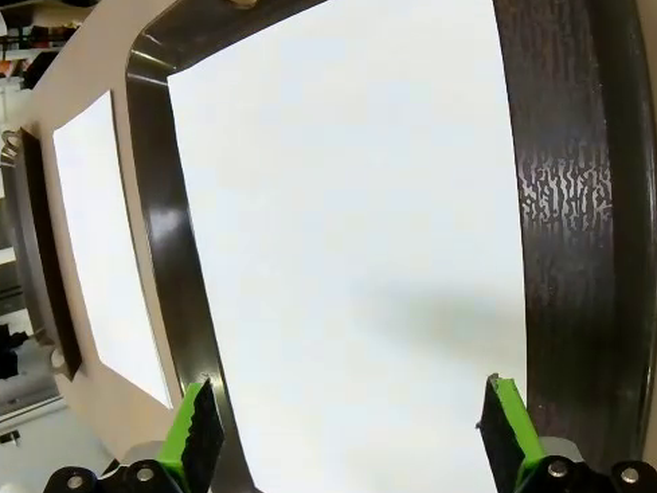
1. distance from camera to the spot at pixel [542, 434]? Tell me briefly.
The spot at pixel [542, 434] lies at roughly 6.2 in from the camera.
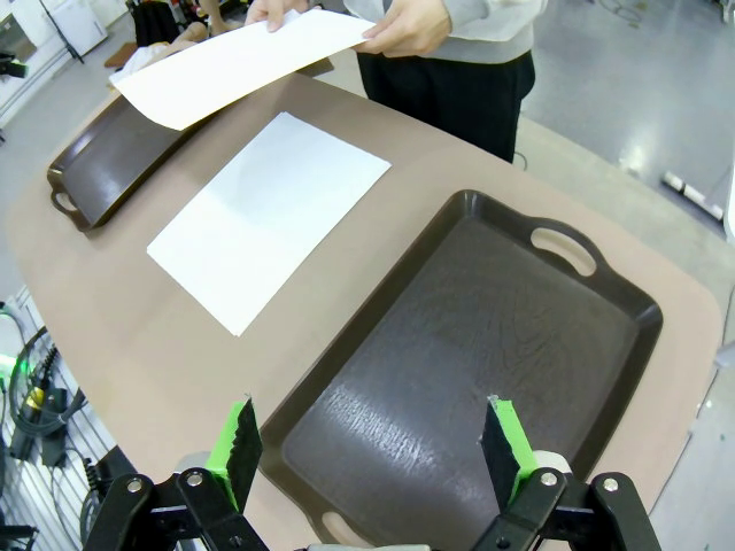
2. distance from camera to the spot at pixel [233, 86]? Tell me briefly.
The spot at pixel [233, 86] lies at roughly 14.2 in from the camera.
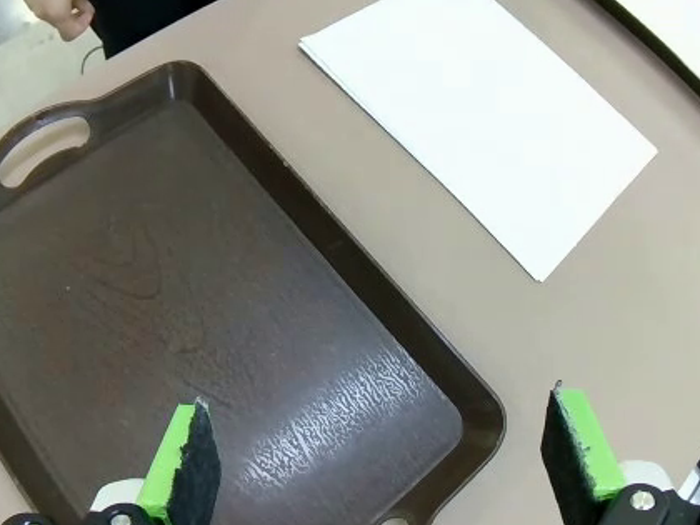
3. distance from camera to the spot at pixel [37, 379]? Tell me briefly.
The spot at pixel [37, 379] lies at roughly 14.8 in from the camera.
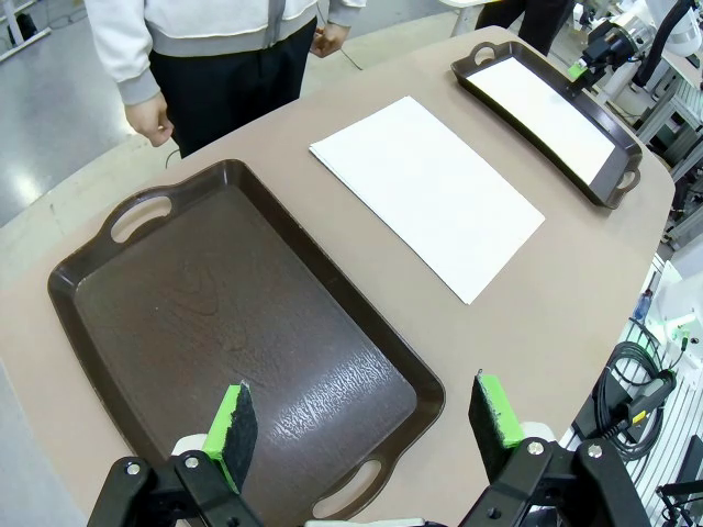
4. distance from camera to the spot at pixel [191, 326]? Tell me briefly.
The spot at pixel [191, 326] lies at roughly 15.6 in from the camera.
